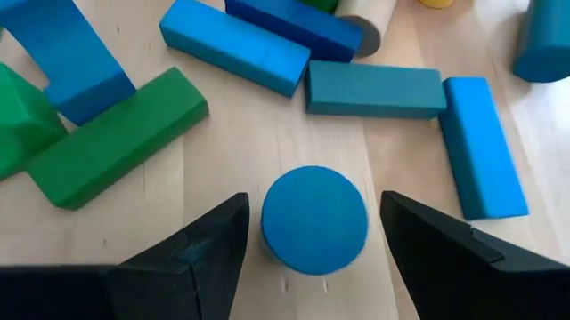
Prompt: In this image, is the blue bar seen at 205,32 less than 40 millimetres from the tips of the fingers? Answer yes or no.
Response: No

